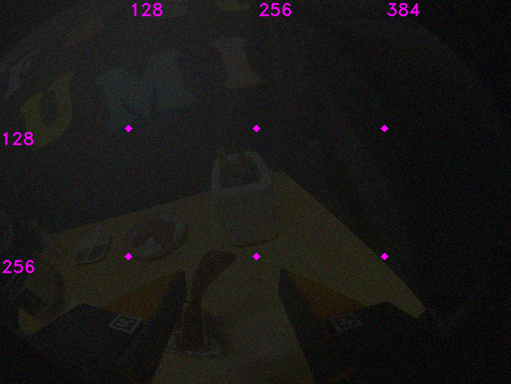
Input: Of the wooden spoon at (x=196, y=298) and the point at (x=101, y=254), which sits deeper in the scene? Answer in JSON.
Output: {"answer": "point at (x=101, y=254)"}
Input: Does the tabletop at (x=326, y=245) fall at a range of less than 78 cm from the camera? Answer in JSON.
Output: {"answer": true}
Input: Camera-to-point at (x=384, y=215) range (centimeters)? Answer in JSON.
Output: {"answer_cm": 63.7}
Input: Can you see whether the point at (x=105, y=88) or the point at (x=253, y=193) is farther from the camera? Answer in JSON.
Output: {"answer": "point at (x=105, y=88)"}
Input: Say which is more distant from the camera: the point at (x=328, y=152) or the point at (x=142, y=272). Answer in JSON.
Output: {"answer": "point at (x=328, y=152)"}
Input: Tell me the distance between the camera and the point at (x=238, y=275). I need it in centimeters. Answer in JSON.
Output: {"answer_cm": 33.5}
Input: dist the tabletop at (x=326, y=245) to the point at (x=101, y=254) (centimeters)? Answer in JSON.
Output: {"answer_cm": 61.4}
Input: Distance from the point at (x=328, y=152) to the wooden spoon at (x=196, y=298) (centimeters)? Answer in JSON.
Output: {"answer_cm": 80.6}
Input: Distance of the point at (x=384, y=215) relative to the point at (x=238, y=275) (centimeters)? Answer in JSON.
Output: {"answer_cm": 64.2}
